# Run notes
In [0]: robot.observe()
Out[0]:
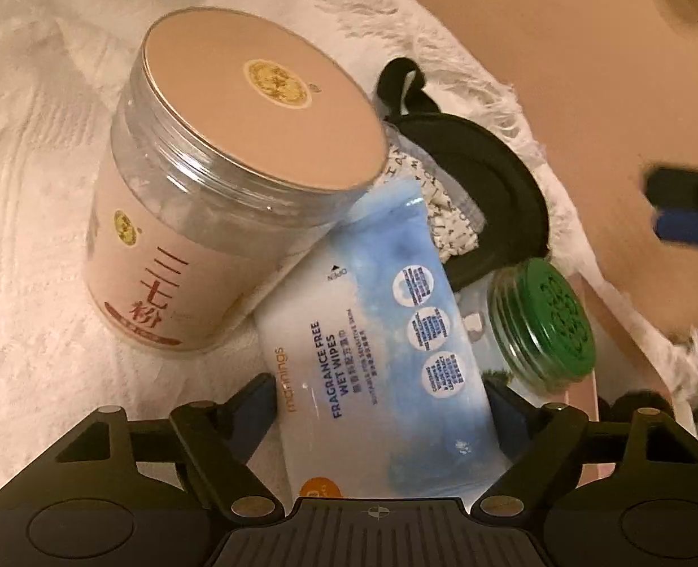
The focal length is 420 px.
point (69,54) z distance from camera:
0.13 metres
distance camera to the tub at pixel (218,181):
0.08 metres
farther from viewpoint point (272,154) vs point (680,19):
Point (680,19)
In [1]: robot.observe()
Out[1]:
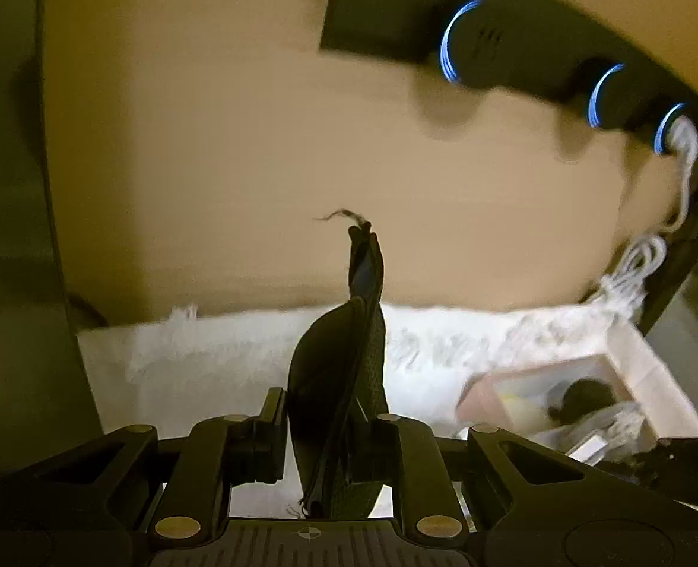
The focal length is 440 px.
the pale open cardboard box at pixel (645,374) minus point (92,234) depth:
0.21 metres
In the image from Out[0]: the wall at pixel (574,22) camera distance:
0.21 metres
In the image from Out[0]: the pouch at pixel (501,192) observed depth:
0.21 metres
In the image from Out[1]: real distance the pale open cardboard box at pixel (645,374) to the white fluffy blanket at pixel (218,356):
0.51 metres
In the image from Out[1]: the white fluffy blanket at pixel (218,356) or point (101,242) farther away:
The white fluffy blanket at pixel (218,356)
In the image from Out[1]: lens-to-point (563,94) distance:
0.30 metres
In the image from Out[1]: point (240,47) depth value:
0.22 metres
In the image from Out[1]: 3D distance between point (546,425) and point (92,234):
0.44 metres
